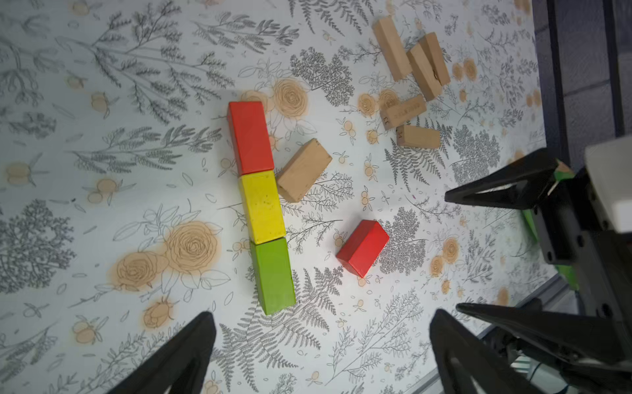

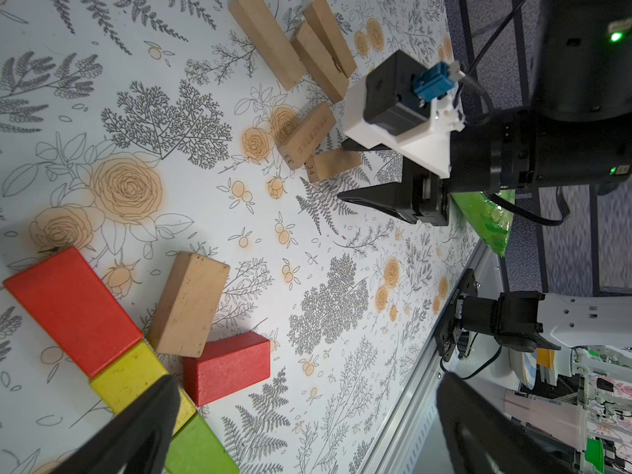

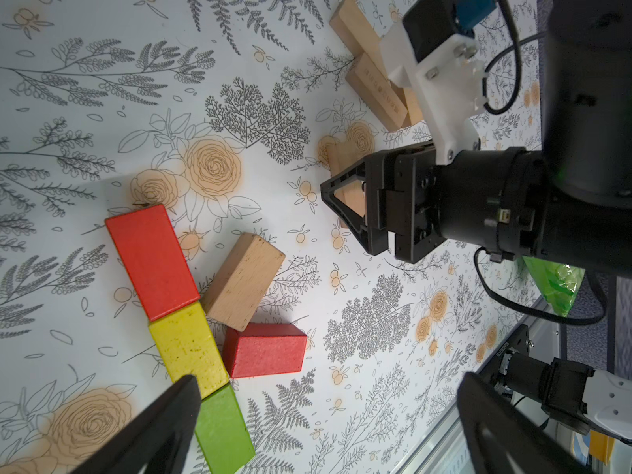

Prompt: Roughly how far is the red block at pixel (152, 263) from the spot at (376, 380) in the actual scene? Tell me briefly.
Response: Estimated: 26.5 centimeters.

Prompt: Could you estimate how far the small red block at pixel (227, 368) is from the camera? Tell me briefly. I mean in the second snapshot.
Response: Estimated at 18.6 centimeters.

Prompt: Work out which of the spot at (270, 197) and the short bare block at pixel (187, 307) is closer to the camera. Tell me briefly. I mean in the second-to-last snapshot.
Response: I'd say the short bare block at pixel (187, 307).

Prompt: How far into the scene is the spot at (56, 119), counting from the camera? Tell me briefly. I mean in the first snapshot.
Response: Its depth is about 16.5 centimeters.

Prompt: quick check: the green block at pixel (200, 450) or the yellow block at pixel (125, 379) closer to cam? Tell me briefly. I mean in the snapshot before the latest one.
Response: The nearer one is the yellow block.

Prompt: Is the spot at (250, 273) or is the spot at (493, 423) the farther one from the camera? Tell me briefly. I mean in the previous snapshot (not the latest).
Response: The more distant is the spot at (250, 273).

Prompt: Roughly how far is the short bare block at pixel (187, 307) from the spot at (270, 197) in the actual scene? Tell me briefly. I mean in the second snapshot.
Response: Roughly 11.5 centimeters.

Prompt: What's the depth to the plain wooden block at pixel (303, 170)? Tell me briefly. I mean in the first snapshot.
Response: Around 21.9 centimeters.

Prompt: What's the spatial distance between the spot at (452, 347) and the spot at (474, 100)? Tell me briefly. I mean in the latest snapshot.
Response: It's about 34.2 centimeters.

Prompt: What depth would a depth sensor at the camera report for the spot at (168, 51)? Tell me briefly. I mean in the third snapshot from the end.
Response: The depth is 19.7 centimeters.

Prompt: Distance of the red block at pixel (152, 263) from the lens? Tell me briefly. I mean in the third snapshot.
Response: Depth: 15.7 centimeters.

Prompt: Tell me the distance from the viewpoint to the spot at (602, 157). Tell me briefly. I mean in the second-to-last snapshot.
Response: I'd estimate 17.4 centimeters.

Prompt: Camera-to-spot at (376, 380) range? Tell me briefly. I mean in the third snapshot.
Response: Maybe 30.7 centimeters.

